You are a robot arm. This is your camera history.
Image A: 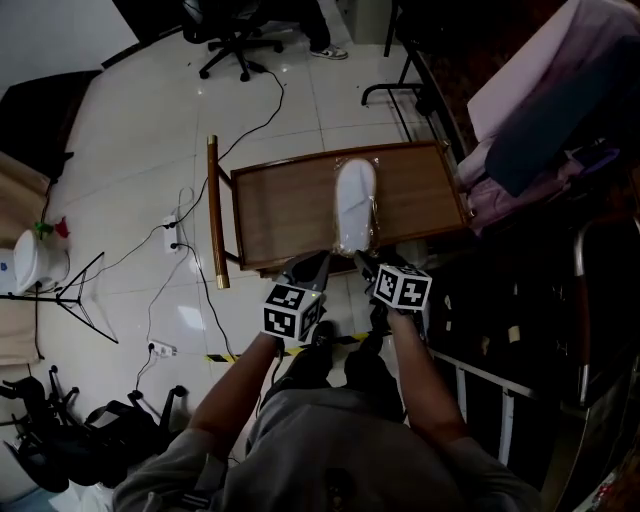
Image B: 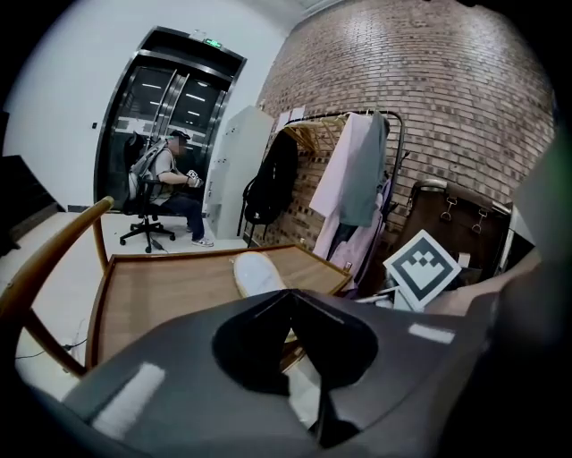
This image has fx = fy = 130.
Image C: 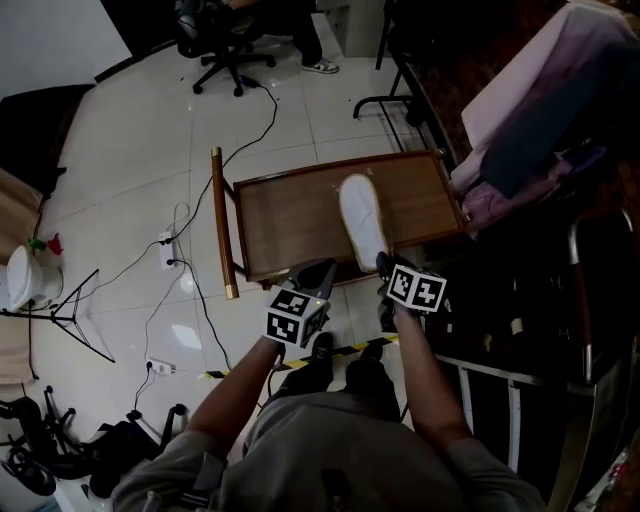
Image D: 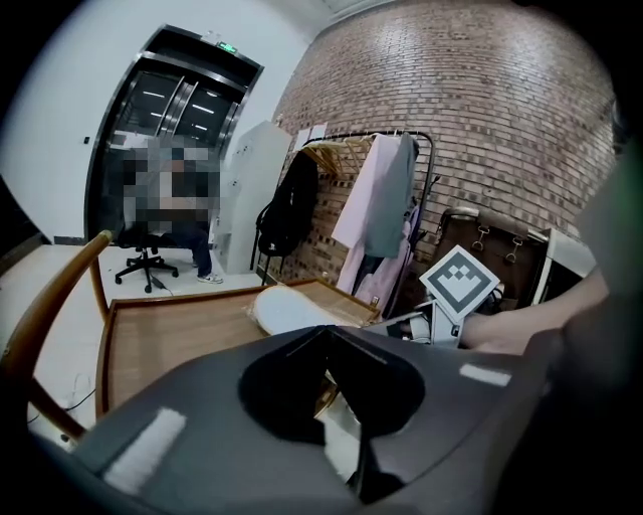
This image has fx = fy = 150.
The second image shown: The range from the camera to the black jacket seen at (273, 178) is 103 centimeters.
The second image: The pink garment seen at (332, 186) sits 52 centimeters from the camera.
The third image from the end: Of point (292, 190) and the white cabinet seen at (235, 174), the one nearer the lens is point (292, 190).
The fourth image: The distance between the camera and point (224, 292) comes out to 34 centimeters.
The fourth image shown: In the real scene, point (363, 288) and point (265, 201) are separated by 152 centimeters, point to point.
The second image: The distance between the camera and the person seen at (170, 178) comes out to 98 centimeters.
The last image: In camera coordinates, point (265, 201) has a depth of 165 centimeters.
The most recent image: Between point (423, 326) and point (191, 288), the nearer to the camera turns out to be point (423, 326).
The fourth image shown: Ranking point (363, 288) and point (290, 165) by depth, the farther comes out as point (290, 165).
